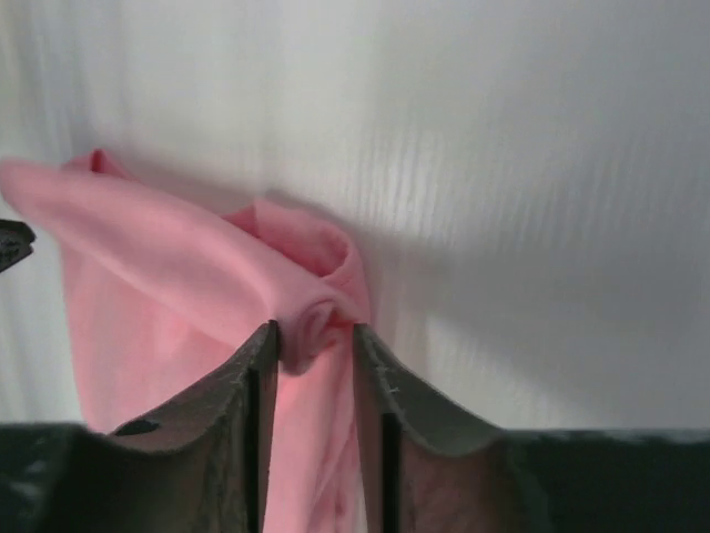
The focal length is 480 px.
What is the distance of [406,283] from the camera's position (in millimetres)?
158

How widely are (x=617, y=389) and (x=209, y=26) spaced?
18.7cm

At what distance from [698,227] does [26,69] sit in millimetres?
364

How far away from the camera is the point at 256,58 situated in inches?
6.86

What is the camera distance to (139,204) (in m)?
0.197

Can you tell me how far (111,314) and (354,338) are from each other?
17.8 centimetres

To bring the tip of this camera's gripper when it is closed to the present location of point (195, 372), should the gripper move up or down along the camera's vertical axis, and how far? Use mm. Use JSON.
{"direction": "down", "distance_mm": 28}

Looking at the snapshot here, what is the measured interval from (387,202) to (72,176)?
0.164 metres

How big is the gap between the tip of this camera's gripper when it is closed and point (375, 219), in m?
0.043

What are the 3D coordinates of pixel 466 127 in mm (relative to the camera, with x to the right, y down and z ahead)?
(31, -38, 134)

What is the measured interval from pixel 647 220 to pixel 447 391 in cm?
7.7

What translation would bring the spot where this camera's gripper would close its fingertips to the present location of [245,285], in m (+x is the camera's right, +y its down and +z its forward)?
(-0.026, -0.015, 0.017)

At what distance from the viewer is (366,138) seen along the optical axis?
154 millimetres

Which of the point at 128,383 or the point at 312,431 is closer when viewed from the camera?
the point at 312,431

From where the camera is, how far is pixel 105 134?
25.4cm

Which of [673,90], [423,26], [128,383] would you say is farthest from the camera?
[128,383]

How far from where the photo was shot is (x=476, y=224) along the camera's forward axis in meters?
0.139

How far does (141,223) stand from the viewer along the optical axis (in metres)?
0.198

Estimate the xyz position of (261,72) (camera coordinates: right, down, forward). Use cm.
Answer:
(-3.5, -7.1, 17.5)

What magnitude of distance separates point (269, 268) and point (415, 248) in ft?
0.157

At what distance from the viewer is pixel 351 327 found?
155 mm

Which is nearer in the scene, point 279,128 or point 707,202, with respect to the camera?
point 707,202

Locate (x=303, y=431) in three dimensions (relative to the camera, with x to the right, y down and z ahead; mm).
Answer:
(-19, 59, 171)

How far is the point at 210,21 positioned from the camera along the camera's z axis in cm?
18.5

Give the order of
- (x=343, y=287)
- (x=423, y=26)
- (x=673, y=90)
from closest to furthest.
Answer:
1. (x=673, y=90)
2. (x=423, y=26)
3. (x=343, y=287)

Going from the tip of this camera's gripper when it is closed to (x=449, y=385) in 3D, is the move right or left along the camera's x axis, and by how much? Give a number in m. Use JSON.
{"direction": "right", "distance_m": 0.043}
